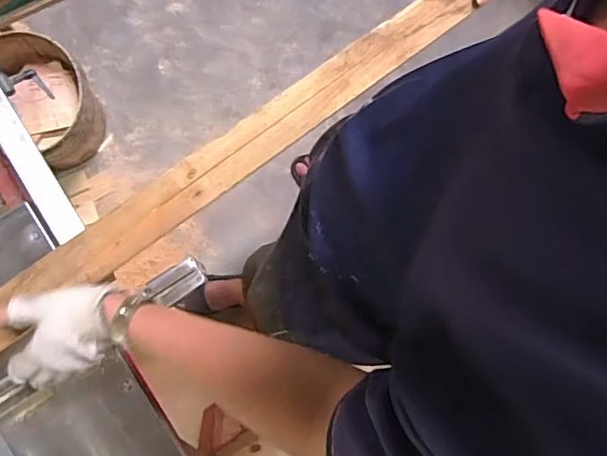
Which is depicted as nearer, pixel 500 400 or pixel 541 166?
pixel 500 400

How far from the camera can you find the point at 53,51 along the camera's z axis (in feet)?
3.548

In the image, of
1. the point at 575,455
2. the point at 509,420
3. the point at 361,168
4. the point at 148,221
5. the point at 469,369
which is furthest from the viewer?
the point at 148,221

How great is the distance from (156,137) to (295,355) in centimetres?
104.6

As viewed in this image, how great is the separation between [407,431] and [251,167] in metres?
0.411

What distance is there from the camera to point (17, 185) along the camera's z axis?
0.750 m

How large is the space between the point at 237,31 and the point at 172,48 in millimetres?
187

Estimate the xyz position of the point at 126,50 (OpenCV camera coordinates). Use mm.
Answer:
(-494, -492, 1333)

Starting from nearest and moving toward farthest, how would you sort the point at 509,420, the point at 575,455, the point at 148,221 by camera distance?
the point at 575,455
the point at 509,420
the point at 148,221

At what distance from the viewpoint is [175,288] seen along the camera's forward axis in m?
0.649

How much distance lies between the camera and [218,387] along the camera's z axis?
1.452ft

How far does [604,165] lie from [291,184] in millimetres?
1226

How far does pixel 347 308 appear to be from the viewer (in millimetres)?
488

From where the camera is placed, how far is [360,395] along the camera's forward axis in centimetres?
34.8

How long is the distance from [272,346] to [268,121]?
0.267 metres

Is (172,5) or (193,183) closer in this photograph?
(193,183)

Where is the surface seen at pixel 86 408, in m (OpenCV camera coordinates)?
(-0.293, 0.240, 0.671)

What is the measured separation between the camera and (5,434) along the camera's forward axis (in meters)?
0.645

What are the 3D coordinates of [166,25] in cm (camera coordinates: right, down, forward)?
(-38.4, -56.1, 134.7)

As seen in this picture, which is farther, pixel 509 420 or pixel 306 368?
pixel 306 368

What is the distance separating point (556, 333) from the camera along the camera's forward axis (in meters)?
0.193

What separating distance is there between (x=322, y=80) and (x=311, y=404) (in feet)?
1.195

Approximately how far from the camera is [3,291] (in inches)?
22.27
